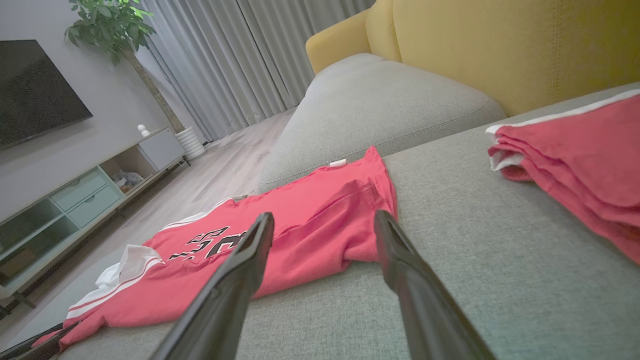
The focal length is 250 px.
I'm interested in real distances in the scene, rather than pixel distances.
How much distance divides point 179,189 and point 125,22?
6.135 feet

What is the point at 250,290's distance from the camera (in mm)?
80

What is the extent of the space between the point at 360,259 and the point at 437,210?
0.079 metres

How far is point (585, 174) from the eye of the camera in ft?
0.446

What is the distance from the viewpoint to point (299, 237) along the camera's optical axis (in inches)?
8.97

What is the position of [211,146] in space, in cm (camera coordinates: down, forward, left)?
(-74.2, 342.3, 151.5)

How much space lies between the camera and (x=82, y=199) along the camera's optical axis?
68.41 inches

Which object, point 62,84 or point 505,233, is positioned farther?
point 62,84

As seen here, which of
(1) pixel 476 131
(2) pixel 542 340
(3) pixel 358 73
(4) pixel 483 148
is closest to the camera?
(2) pixel 542 340

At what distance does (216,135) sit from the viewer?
3808mm

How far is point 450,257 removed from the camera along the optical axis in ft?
0.532

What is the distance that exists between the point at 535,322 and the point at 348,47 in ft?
8.949

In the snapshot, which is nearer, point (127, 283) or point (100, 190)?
point (127, 283)

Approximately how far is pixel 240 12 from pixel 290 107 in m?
1.265

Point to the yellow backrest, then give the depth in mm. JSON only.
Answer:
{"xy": [500, 45], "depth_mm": 447}

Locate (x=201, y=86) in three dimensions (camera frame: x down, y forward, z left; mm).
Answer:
(-1607, 3444, 1683)

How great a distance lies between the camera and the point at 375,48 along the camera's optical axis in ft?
6.418

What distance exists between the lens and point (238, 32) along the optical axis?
308.9 centimetres
